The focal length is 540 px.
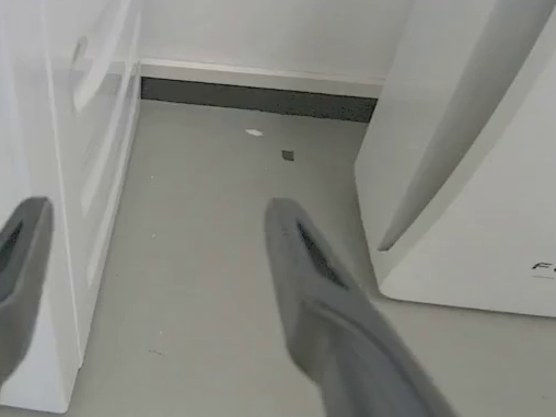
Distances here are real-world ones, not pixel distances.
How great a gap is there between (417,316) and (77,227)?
39.9 cm

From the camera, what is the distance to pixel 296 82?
0.819 metres

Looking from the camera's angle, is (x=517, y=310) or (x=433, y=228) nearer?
(x=433, y=228)

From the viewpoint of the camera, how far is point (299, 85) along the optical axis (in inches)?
32.47

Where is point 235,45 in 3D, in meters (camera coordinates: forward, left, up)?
(0.777, 0.060, 0.236)

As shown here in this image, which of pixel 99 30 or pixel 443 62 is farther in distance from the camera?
pixel 443 62

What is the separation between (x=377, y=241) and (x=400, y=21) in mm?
314

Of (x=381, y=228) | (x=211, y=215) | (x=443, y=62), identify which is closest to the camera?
(x=443, y=62)

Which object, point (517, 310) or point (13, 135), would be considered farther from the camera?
point (517, 310)

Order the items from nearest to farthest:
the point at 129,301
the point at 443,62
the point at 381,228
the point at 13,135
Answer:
the point at 13,135 → the point at 443,62 → the point at 129,301 → the point at 381,228

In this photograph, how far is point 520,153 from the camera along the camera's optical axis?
46.5 cm

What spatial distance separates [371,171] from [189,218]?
8.73 inches

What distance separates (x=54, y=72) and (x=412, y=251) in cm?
40.1

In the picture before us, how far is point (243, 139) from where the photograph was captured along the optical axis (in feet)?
2.644

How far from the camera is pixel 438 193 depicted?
0.530 meters

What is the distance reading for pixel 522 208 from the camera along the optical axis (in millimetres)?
513

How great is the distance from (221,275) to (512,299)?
0.982 feet

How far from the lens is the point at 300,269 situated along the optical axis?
0.310 ft

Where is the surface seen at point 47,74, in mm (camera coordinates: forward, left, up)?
(257, 116, 69)

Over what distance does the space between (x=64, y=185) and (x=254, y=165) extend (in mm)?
464

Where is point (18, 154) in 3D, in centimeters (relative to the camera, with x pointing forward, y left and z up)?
(23.5, 12.1, 2.5)

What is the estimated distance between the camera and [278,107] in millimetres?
857

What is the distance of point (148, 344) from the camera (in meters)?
0.539
